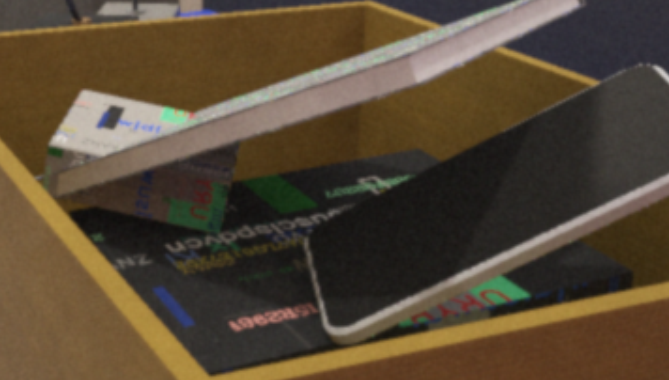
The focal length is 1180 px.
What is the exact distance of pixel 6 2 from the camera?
7.402 feet

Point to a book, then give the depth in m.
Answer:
(327, 91), 0.444 m

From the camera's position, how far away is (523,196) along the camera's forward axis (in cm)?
46.9

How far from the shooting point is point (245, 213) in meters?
0.57

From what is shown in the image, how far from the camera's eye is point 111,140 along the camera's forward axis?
1.797 feet

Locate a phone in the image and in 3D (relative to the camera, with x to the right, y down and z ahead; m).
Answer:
(510, 200), at (0.066, 0.003, 0.471)

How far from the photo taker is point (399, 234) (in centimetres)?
48.6

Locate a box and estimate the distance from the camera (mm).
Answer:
[153,190], 538 mm
